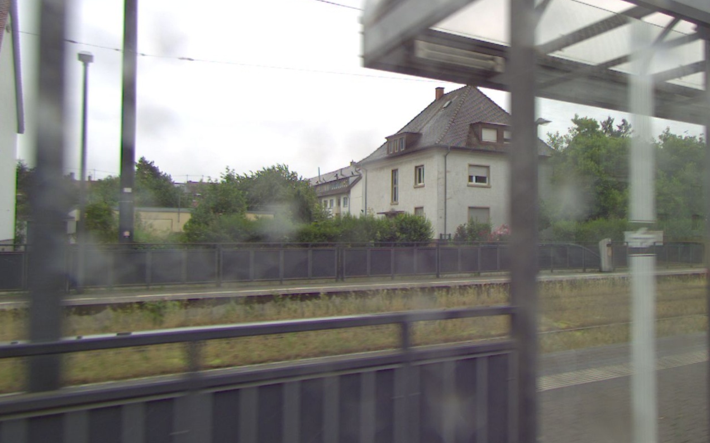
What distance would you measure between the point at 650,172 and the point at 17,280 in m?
31.8

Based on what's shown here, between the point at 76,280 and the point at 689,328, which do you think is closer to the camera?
the point at 689,328

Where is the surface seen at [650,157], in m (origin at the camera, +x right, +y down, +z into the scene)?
(17.90, -3.72, 31.70)

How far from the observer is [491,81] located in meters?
3.90

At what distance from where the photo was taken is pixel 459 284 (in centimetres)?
1236

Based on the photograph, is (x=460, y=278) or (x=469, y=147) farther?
(x=469, y=147)

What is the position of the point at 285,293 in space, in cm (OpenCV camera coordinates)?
(-129, 132, 1066)

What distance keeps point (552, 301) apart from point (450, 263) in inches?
175

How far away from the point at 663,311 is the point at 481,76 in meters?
7.53

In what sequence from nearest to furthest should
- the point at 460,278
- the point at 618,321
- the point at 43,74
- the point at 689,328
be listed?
the point at 43,74
the point at 689,328
the point at 618,321
the point at 460,278

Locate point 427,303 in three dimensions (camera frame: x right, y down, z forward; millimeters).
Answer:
(1436, 1546, 10772)

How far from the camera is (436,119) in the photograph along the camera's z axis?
131 feet

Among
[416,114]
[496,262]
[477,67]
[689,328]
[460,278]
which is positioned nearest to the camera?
[477,67]

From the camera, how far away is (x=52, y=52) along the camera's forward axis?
63.8 inches

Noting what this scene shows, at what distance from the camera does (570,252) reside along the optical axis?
56.4ft

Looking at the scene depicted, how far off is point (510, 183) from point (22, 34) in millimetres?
39668

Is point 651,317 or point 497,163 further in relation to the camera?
point 497,163

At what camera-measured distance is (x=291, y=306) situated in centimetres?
1035

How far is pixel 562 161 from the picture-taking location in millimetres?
35807

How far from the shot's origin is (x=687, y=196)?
1232 inches

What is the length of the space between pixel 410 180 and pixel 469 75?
35658 mm

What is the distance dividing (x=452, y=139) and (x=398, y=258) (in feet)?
77.7

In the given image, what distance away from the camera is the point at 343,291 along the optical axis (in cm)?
1120
